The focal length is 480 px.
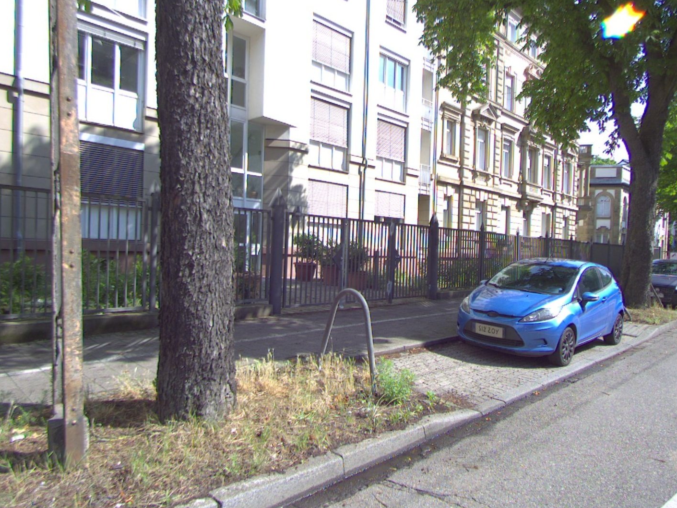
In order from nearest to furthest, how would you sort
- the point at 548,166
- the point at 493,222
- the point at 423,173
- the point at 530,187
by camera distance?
the point at 423,173, the point at 493,222, the point at 530,187, the point at 548,166

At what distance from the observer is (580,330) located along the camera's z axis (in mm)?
7150

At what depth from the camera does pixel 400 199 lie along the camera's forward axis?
21.5 meters

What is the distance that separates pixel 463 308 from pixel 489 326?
0.61 m

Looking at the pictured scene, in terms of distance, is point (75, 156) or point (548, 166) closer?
point (75, 156)

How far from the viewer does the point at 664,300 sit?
12.9m

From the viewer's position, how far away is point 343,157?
62.4ft

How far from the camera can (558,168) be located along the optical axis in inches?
1322

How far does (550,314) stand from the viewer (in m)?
6.84

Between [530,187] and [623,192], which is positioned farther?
[623,192]

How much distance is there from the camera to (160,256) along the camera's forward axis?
44.6ft

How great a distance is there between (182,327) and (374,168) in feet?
45.5

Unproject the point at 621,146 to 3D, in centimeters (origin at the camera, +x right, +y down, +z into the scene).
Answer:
(685, -251, 1168)

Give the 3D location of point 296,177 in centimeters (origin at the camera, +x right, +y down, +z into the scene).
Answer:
(-151, -262, 1707)

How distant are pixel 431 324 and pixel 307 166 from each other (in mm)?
10071

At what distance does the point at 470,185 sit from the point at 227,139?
912 inches

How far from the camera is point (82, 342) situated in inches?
248

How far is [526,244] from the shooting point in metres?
17.2

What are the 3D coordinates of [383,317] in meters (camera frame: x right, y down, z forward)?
(0.89, 1.21, 9.43)

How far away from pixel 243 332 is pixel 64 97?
16.5 ft

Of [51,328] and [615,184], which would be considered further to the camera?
[615,184]

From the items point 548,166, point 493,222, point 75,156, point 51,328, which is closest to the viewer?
point 75,156

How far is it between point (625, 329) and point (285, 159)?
1167cm
